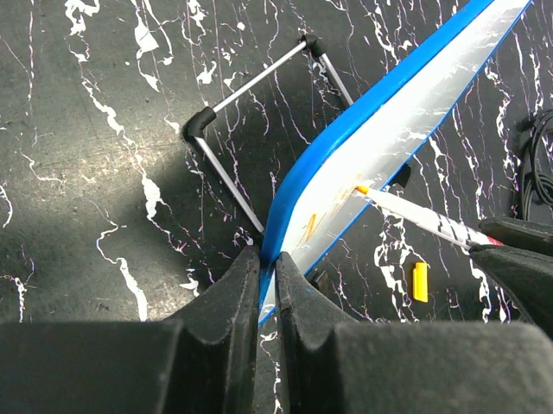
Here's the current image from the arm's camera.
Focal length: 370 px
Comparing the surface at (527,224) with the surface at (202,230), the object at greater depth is the surface at (202,230).
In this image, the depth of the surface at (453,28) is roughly 12.5 cm.
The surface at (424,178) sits 41.7 cm from the camera.
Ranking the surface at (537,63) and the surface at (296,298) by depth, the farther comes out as the surface at (537,63).
